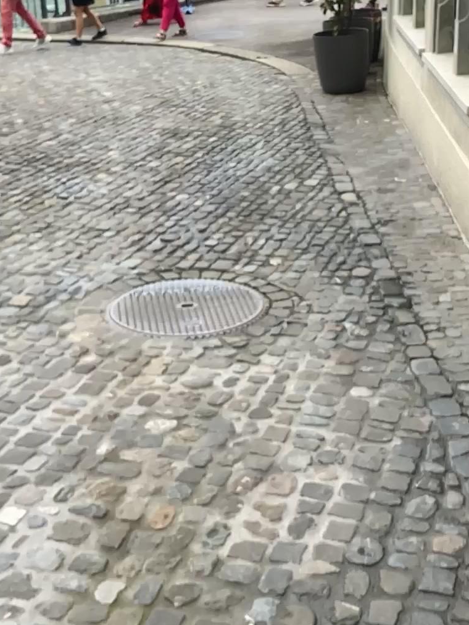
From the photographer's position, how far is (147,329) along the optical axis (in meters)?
4.17

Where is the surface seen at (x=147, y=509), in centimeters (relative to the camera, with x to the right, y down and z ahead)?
(-25, 57, 292)

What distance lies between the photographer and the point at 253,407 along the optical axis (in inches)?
138

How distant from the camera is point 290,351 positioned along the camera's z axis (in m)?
3.92

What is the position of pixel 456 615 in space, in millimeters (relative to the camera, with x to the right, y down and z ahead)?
(550, 750, 2441)

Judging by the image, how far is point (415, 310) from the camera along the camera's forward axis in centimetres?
425

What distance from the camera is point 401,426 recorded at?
3.36m

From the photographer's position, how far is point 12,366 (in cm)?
385

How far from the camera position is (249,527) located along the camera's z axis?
9.28 feet

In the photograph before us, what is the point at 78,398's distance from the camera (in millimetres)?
3580

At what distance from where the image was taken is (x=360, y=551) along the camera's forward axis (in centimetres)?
271
